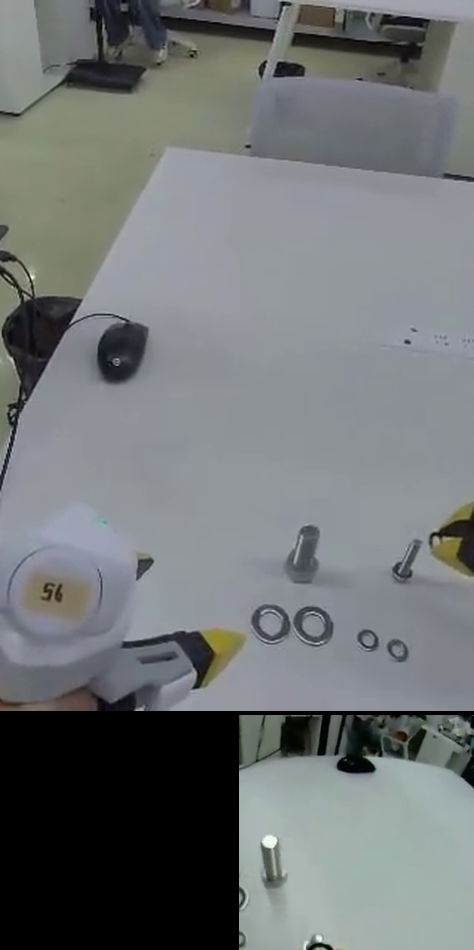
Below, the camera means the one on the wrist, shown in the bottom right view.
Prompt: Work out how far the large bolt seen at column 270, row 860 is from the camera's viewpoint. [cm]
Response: 17.5 cm

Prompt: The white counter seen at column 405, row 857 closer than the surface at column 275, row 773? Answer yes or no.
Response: Yes

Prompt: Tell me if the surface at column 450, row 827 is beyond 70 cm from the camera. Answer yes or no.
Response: No

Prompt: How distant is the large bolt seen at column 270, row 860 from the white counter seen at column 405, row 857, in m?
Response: 0.211 m

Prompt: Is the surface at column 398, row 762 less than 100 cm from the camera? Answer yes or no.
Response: Yes

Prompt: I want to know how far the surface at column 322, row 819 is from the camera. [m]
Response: 0.312 m

